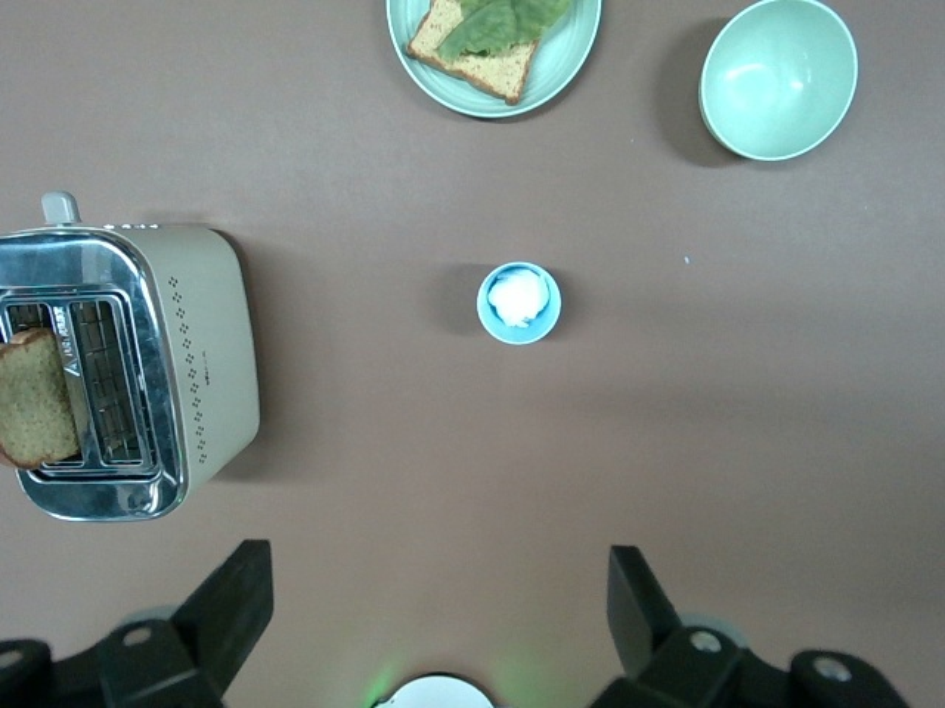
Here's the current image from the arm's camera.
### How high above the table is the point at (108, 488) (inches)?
6.7in

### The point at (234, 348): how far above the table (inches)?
2.3in

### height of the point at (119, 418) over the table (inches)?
6.3in

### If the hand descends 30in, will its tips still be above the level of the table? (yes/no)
no

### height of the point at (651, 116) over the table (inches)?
0.0in

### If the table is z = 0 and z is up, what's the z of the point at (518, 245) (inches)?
0.0in

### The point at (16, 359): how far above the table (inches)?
7.8in

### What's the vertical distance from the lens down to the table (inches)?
24.1in

